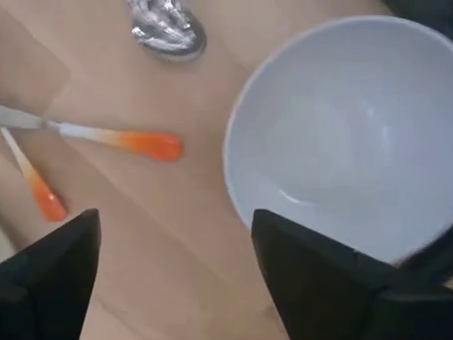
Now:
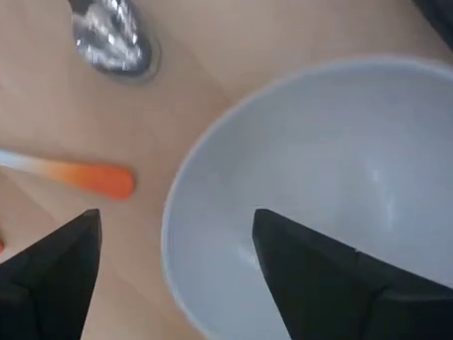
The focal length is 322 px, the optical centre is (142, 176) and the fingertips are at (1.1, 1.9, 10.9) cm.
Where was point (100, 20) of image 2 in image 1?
[159, 17]
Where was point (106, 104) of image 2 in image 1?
[159, 83]
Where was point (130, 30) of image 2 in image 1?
[184, 21]
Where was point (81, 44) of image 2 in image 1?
[143, 34]
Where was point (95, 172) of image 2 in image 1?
[148, 138]
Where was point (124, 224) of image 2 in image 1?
[173, 184]
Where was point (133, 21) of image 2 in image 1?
[186, 15]
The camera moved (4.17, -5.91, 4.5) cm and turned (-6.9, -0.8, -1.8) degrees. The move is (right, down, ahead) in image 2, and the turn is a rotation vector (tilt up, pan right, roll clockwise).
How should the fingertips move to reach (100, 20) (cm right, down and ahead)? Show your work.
Same point in image 1: (159, 17)
Lens distortion: small
With the camera's turn undone = (159, 17) rotated by (6.9, 0.8, 1.8) degrees = (171, -34)
Parallax in x = 171 - 100 = 71 px
Pixels from centre = 171 - 142 = 29 px
Depth = (focal length × move right - pixels from centre × move ahead) / parallax = (322 × 4.17 - 29 × 4.5) / 71 = (1342.74 - 130.5) / 71 = 1212.24 / 71 = 17.1 cm
Right of the camera = (x - centre x) × depth / focal length = (100 - 142) × 17.1 / 322 = -2.2 cm
Down from the camera = (y - centre y) × depth / focal length = (20 - 176) × 17.1 / 322 = -8.3 cm
Offset = (right, down, depth) - fingertips = (-2.2, -8.3, 17.1) - (1.1, 1.9, 10.9) = (-3.3, -10.2, 6.2) cm
Would closing now pinch that exact spot? no
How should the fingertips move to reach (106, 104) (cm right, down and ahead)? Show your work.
Same point in image 1: (159, 83)
Lens distortion: small
With the camera's turn undone = (159, 83) rotated by (6.9, 0.8, 1.8) degrees = (168, 40)
Parallax in y = 40 - 104 = -64 px
Pixels from centre = 40 - 176 = -136 px
Depth = (focal length × move down - pixels from centre × move ahead) / parallax = (322 × (-5.91) - (-136) × 4.5) / (-64) = (-1903.02 - (-612)) / (-64) = -1291.02 / (-64) = 20.2 cm
Right of the camera = (x - centre x) × depth / focal length = (106 - 142) × 20.2 / 322 = -2.3 cm
Down from the camera = (y - centre y) × depth / focal length = (104 - 176) × 20.2 / 322 = -4.5 cm
Offset = (right, down, depth) - fingertips = (-2.3, -4.5, 20.2) - (1.1, 1.9, 10.9) = (-3.4, -6.4, 9.3) cm
Would closing now pinch that exact spot? no
